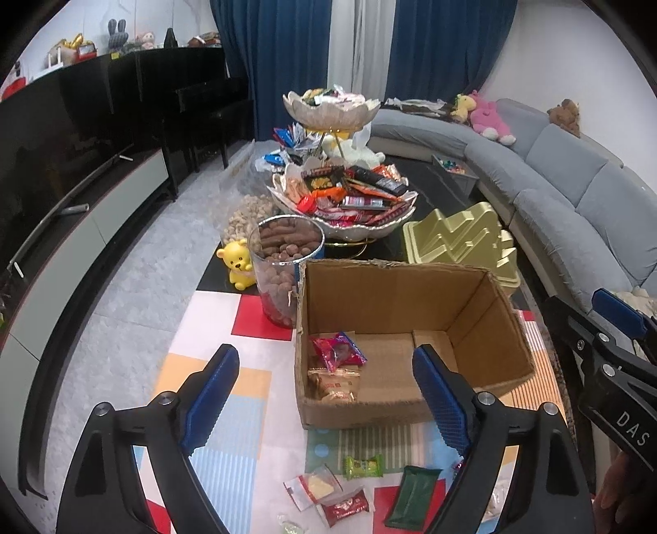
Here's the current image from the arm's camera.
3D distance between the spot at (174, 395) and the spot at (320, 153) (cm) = 81
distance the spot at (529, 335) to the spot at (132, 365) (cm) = 118
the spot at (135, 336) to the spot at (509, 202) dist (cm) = 186
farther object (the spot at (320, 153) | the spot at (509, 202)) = spot at (509, 202)
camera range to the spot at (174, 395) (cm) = 7
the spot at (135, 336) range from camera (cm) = 77
